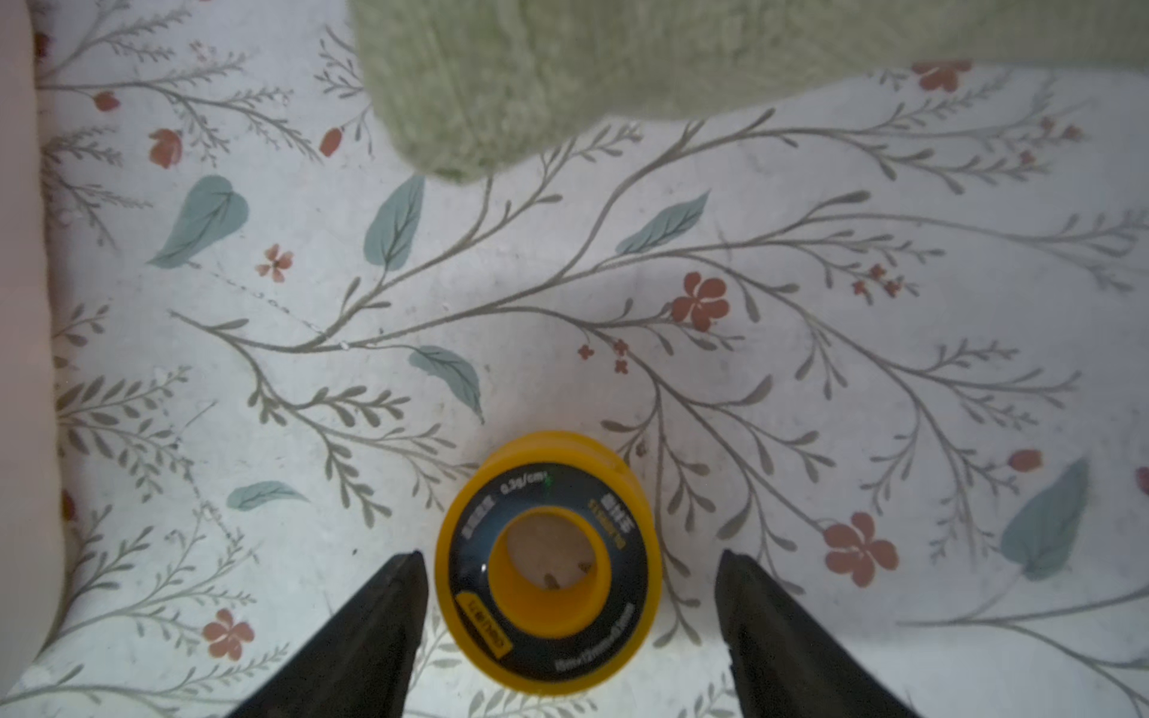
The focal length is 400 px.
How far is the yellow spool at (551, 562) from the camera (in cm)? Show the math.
Actual size ≈ 5.4 cm
Edges: (435, 586), (657, 542)
Size in the image = sqrt((657 - 435)^2 + (586 - 542)^2) = 226 px
Distance from the camera = focal length * actual size / size in the image = 400 * 5.4 / 226 = 9.6 cm
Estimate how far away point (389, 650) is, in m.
0.084
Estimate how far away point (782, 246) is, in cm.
11.3
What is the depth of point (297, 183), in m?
0.121
